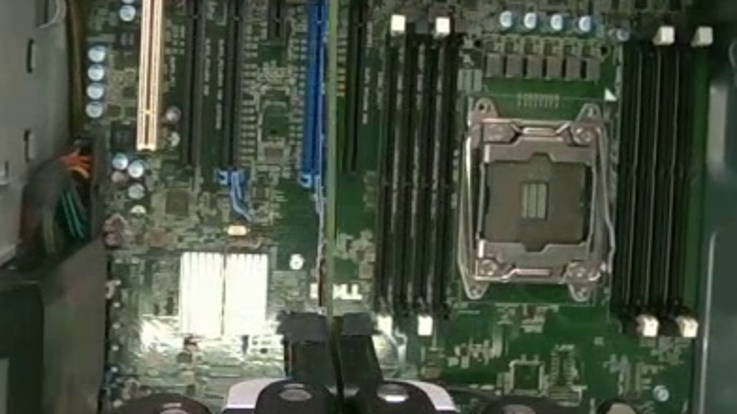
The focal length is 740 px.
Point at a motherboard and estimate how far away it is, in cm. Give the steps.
Location: (350, 113)
Opposite edges: (94, 137), (689, 162)
Apparent span = √((689 − 94)² + (162 − 137)²) = 596 px
Physical span ≈ 30.4 cm
Depth = focal length × physical span / apparent span = 740 × 30.4 / 596 = 37.7 cm
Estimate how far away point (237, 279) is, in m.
0.371
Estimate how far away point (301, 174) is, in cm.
37.1
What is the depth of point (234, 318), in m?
0.371
